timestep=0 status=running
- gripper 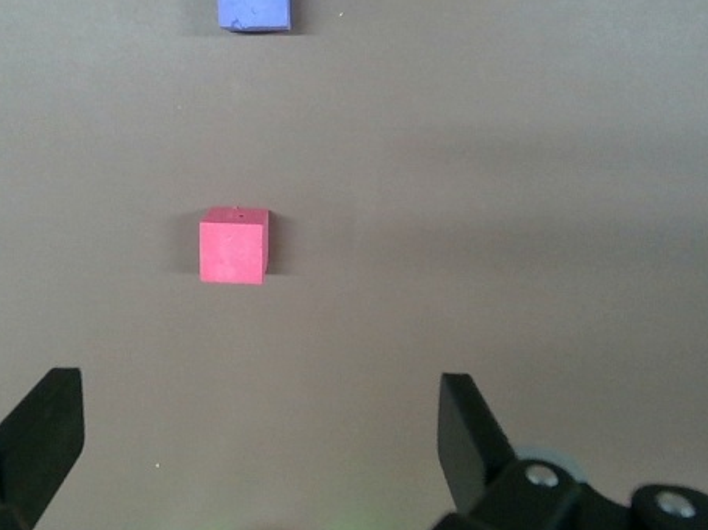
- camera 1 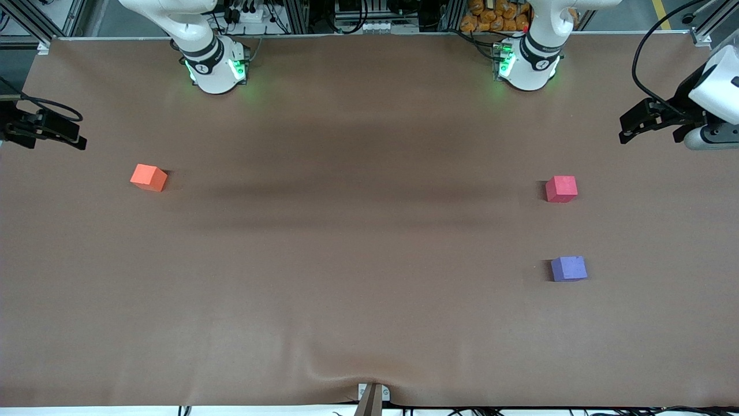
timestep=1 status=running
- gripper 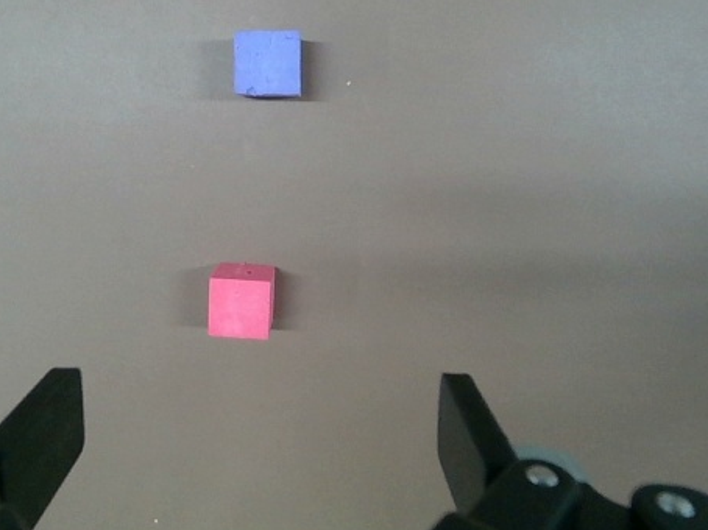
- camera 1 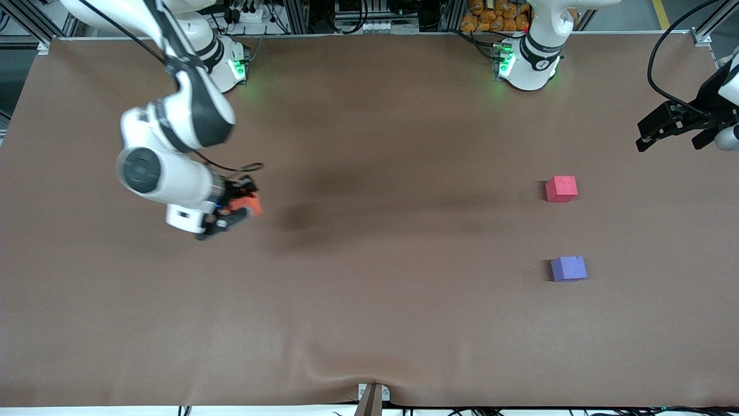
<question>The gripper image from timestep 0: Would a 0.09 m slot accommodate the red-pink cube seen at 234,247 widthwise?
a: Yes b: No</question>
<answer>a</answer>
